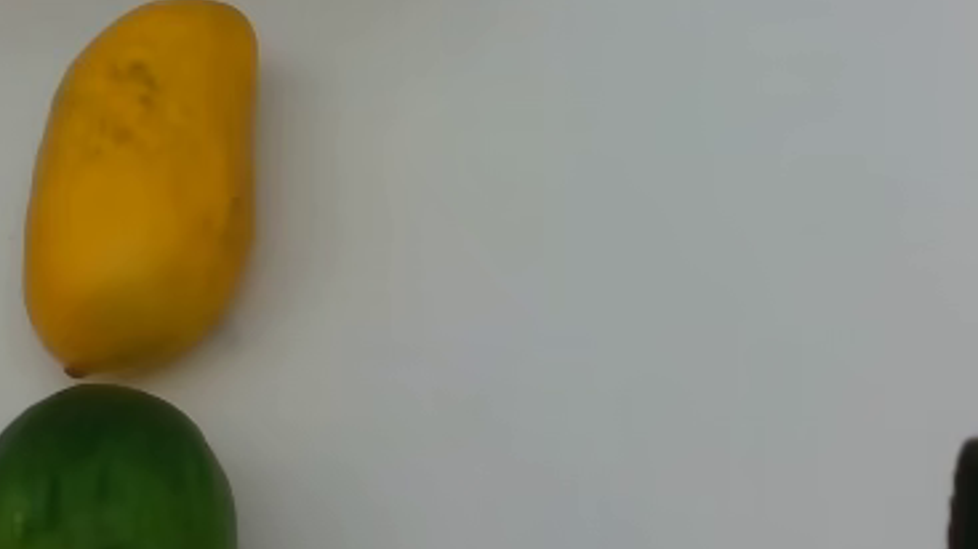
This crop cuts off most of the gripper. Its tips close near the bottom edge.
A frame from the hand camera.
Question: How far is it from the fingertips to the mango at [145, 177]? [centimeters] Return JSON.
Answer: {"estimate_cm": 29.4}

